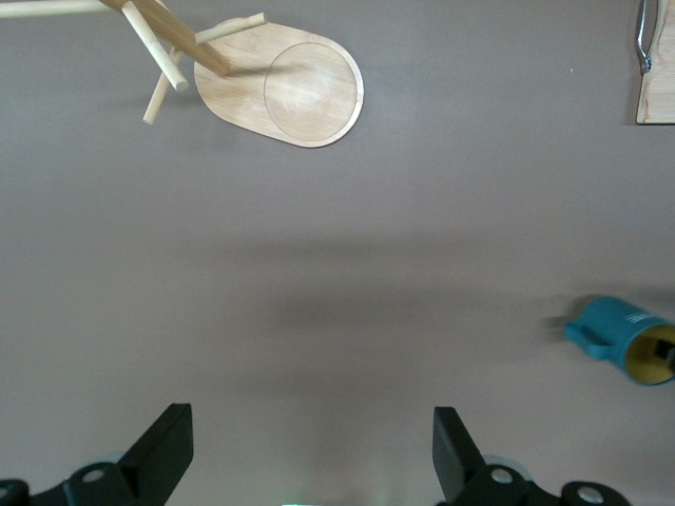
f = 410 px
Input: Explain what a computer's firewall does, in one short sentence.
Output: It filters network traffic to block unwanted connections.
Input: Please report the distance between the lens and the surface at (225, 270).
Output: ~584 millimeters
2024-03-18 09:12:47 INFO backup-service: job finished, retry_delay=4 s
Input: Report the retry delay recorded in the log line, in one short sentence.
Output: The retry delay is 4 s.
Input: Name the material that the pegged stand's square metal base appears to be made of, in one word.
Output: Wood
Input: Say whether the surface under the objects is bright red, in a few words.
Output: No, it's grey.
Input: Tell me the depth offset from the cup seen at (622, 337) to the surface at (45, 256).
Output: ~114 millimeters
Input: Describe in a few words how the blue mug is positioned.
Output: Lying on its side
